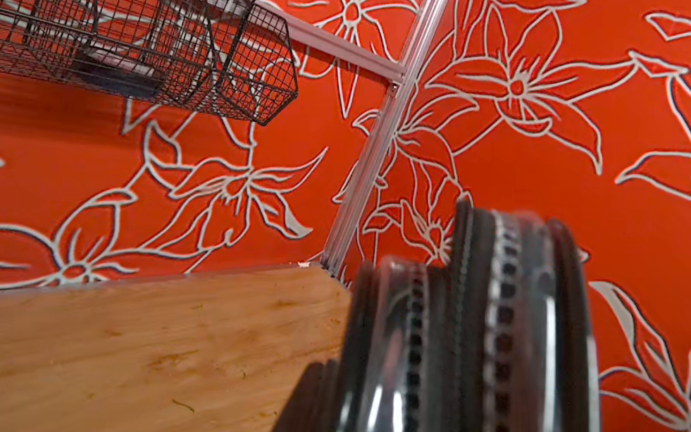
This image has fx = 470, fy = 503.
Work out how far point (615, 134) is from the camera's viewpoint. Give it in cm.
67.6 centimetres.

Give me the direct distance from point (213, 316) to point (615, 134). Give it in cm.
64.3 centimetres.

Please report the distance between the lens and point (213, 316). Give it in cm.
72.8 centimetres.

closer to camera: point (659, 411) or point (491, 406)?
Point (491, 406).

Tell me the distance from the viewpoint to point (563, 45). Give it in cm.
73.0 centimetres.

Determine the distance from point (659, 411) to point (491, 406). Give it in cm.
75.0 centimetres.

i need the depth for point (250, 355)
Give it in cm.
68.6 centimetres.

